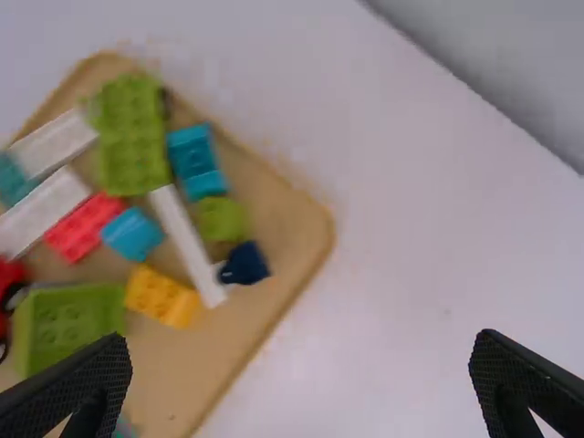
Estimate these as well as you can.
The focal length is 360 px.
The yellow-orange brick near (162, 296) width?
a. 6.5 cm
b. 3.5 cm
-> b
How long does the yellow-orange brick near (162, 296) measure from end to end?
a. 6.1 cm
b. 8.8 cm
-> a
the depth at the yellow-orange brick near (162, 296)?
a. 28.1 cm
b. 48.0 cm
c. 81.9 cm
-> a
